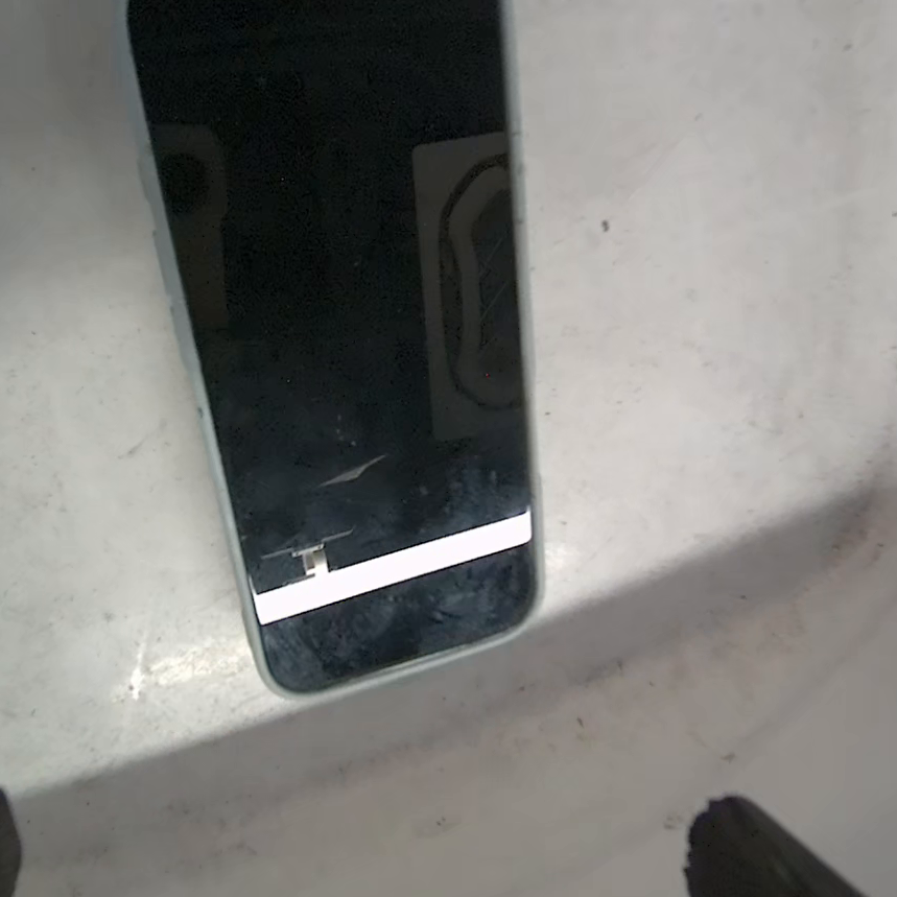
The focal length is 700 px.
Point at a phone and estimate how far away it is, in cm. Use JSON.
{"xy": [319, 31], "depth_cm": 13.7}
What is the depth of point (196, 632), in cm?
18.0
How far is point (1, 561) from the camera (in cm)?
16.2
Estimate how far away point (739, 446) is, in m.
0.21
